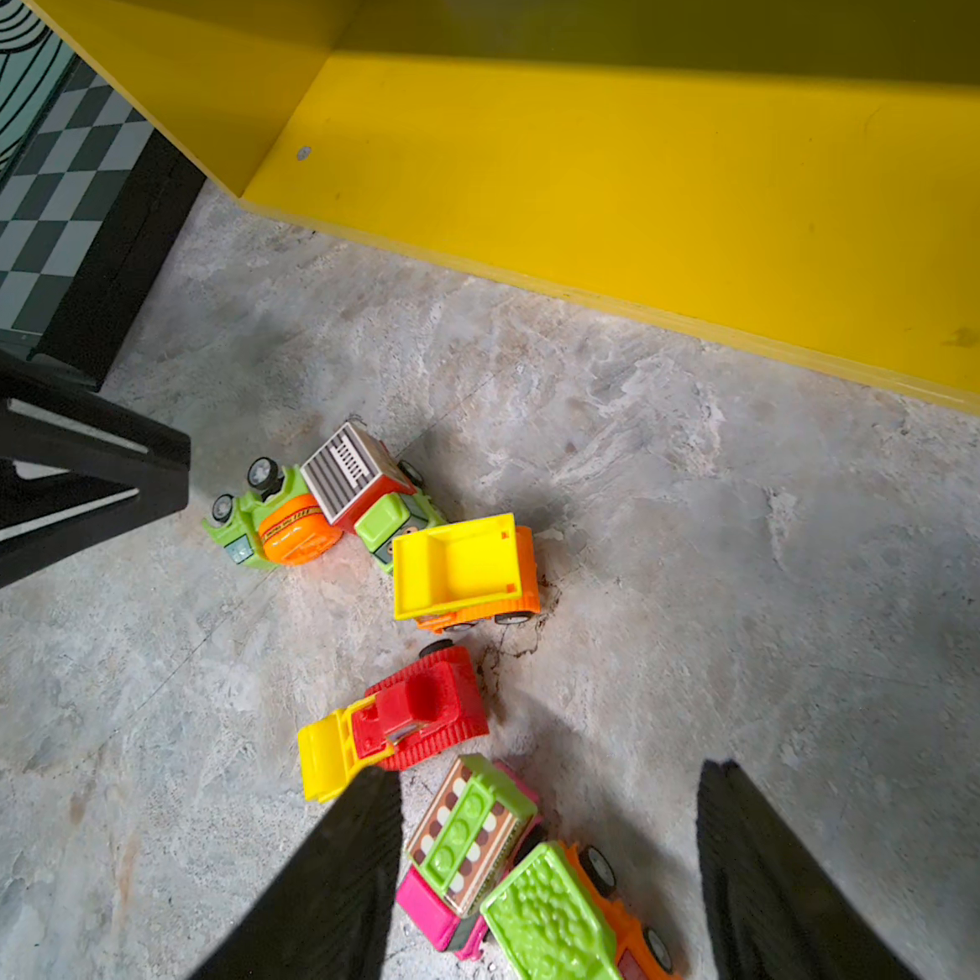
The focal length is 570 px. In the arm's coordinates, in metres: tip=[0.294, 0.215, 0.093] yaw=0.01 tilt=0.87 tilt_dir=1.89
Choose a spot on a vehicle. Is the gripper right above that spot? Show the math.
Vehicle: pixel (419, 712)
Spot straight below the gripper: (639, 749)
Offset right in the picture ≈ -0.061 m
Offset up in the picture ≈ 0.010 m
Picture right, in the arm's axes = (cos(yaw), sin(yaw)) = (cos(0.01), sin(0.01)) = (1.000, 0.010)
Picture up, in the arm's axes = (-sin(yaw), cos(yaw)) = (-0.010, 1.000)
Move = offset right × picture right + offset up × picture up = -0.061 × (1.000, 0.010) + 0.010 × (-0.010, 1.000) = (-0.061, 0.009) m
New position = tip + move = (0.294, 0.215) + (-0.061, 0.009) = (0.233, 0.224) m
Length of the move = √((-0.061)² + 0.009²) = 0.062 m
Lined up (within 0.02 m)? 0.062 ≥ 0.02, so no
